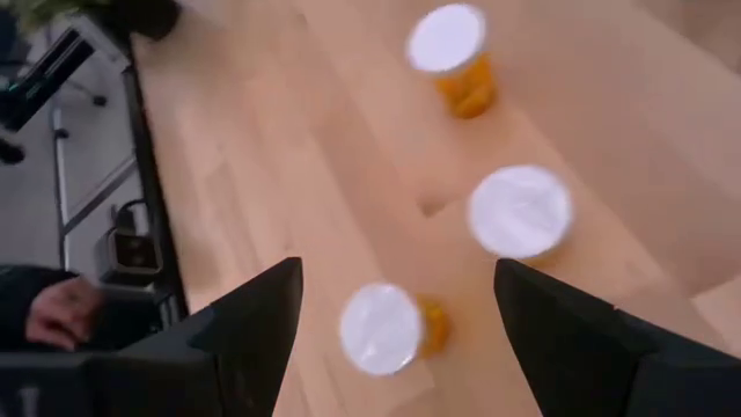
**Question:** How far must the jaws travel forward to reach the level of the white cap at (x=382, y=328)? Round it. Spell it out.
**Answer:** Six centimetres

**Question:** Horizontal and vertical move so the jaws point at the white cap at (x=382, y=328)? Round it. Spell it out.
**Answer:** Zero centimetres left, seven centimetres down

